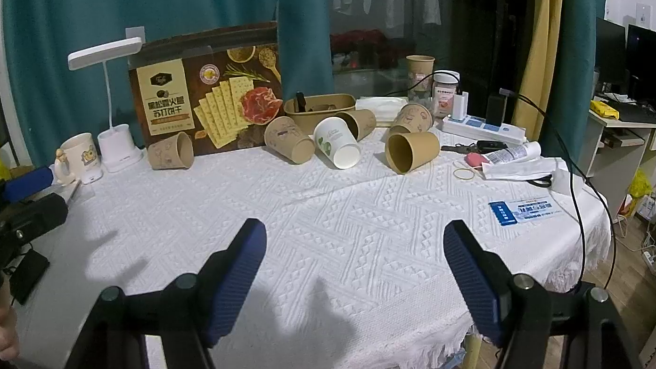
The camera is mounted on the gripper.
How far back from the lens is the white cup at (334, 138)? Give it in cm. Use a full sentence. The depth of the white cup at (334, 138) is 51.7 centimeters.
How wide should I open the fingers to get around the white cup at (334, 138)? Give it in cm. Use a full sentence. The width of the white cup at (334, 138) is 6.3 centimeters.
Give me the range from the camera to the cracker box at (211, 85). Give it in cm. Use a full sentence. From where the picture was taken, the cracker box at (211, 85) is about 53.0 centimeters away.
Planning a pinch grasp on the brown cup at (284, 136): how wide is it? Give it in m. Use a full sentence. Edge to edge, the brown cup at (284, 136) spans 0.060 meters.
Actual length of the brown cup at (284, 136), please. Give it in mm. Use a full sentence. From one end to the other, the brown cup at (284, 136) is roughly 106 millimeters.
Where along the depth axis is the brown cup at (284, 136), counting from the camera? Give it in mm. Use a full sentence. In camera coordinates, the brown cup at (284, 136) has a depth of 536 millimeters.
